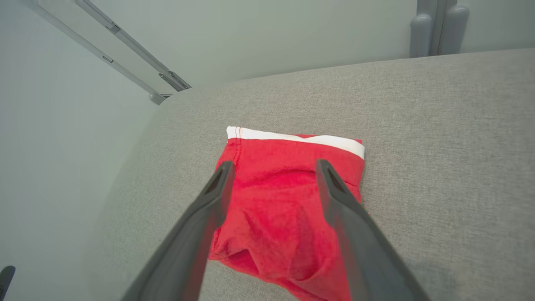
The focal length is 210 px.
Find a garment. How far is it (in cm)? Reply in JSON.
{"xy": [276, 201], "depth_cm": 19.0}
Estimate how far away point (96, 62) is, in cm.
78.5
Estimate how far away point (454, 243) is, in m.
0.160
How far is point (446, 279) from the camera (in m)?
0.152
